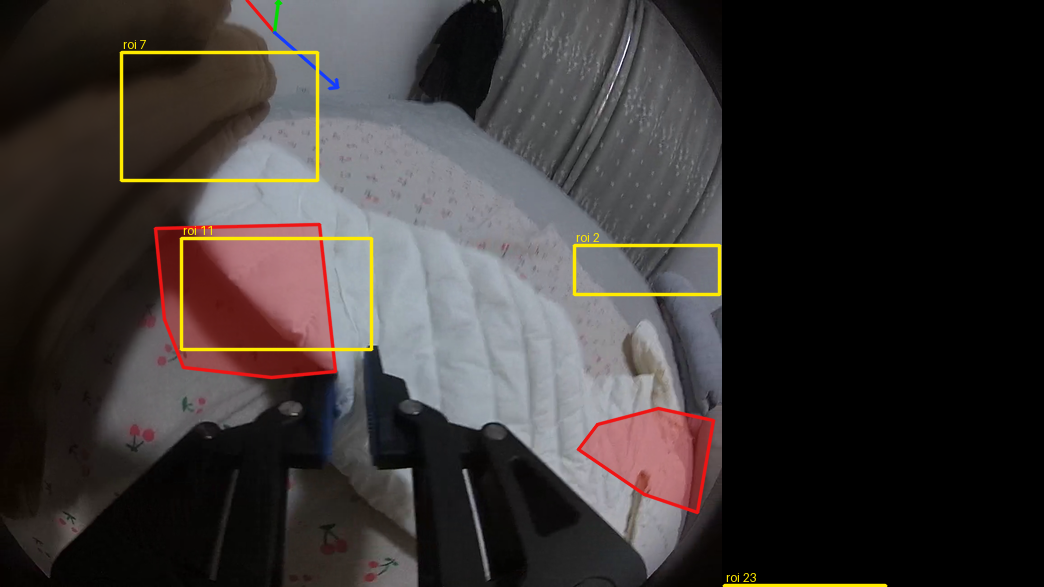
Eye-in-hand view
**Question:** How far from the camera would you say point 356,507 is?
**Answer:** 11.6 centimeters.

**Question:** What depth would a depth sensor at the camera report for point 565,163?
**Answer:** 147.6 centimeters.

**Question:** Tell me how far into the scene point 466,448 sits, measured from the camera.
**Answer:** 6.3 centimeters.

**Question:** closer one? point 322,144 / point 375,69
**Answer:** Point 322,144.

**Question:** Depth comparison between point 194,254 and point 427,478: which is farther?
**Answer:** Point 194,254.

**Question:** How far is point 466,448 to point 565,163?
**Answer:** 236.4 centimeters.

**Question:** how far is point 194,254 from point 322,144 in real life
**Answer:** 27.8 centimeters.

